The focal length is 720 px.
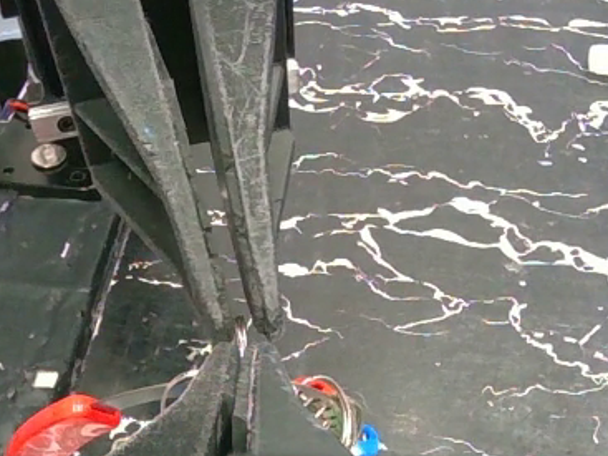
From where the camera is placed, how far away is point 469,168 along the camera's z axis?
1.409ft

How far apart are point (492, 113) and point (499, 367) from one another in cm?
19.2

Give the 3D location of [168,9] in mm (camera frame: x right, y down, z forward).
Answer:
(-34, -54, 182)

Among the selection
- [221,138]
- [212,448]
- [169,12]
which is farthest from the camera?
[169,12]

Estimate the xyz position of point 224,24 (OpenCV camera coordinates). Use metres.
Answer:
(-0.017, -0.043, 0.156)

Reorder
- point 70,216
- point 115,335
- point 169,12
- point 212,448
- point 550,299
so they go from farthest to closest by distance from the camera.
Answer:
point 70,216 → point 550,299 → point 115,335 → point 169,12 → point 212,448

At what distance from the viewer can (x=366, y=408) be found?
1.037 feet

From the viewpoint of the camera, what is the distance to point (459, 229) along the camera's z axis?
39.4 centimetres

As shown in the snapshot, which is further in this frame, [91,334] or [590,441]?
[91,334]

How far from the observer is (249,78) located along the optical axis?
157 mm

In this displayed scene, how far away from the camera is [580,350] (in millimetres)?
343

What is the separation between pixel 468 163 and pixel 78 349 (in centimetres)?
24.5

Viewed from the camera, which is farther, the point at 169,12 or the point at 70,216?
the point at 70,216

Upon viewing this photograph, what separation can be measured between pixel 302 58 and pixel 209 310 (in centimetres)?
37.0

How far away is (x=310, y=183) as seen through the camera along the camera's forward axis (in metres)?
0.41

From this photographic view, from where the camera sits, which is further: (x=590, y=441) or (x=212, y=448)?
(x=590, y=441)

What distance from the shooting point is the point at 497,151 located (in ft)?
1.44

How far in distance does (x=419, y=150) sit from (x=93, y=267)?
203mm

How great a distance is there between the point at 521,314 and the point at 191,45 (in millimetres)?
233

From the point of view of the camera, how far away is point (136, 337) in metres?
0.34

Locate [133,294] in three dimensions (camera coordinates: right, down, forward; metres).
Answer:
(-0.085, 0.033, 0.354)

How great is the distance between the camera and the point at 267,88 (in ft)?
0.52

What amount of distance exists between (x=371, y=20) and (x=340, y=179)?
0.569ft
